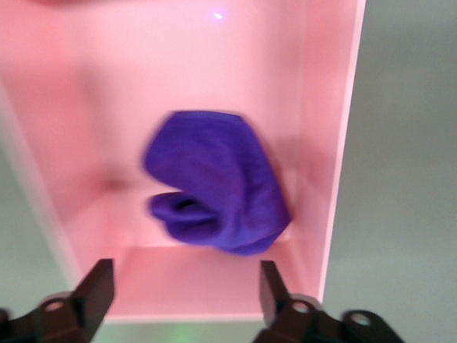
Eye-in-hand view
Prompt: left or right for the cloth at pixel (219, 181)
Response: I'm going with right.

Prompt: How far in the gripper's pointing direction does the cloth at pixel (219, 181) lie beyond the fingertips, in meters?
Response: 0.136 meters ahead.

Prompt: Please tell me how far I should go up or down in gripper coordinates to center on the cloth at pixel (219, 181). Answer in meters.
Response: Shift 0.025 meters up.

